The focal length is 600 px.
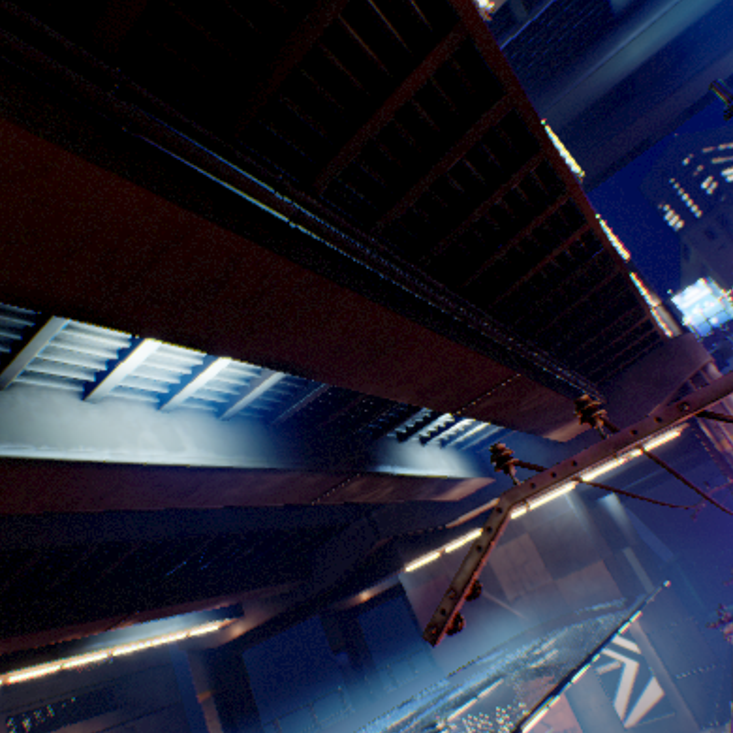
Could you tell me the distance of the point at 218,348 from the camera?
8.97 m

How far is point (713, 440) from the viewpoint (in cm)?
2367

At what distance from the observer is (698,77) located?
36.9 m

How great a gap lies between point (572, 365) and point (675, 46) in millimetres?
24730

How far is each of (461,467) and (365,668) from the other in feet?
93.8

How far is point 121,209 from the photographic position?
239 inches

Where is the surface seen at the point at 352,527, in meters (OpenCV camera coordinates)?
(-0.81, 8.34, 30.42)

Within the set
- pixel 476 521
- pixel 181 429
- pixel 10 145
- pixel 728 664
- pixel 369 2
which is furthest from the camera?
pixel 728 664

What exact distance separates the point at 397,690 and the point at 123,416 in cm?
2769

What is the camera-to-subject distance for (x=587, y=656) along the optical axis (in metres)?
18.9

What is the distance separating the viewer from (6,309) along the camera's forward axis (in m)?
8.70

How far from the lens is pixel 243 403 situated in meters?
13.6

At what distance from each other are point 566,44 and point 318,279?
3046cm

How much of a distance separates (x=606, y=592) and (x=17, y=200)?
35.1 meters

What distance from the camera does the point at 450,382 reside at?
14.3 m

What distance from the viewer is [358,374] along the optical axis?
1183 cm

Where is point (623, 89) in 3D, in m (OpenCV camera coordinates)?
(14.94, -16.15, 37.53)

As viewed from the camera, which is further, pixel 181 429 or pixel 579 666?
pixel 579 666

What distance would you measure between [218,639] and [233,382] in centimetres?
2651

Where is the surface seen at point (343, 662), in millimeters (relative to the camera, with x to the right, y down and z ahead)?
(-1937, 23184, 45481)

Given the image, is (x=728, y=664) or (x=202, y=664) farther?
(x=728, y=664)

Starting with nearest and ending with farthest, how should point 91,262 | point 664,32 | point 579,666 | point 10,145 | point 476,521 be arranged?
point 10,145
point 91,262
point 579,666
point 476,521
point 664,32

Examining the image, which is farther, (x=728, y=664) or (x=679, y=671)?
(x=728, y=664)
